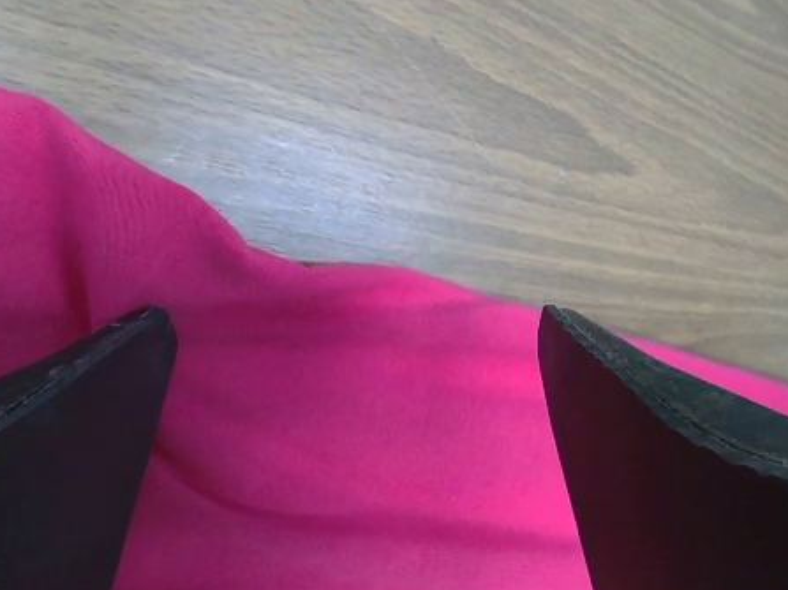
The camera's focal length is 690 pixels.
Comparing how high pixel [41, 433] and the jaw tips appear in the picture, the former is lower.
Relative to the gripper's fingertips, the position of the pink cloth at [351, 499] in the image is lower.
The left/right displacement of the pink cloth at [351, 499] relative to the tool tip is 1 millimetre left.
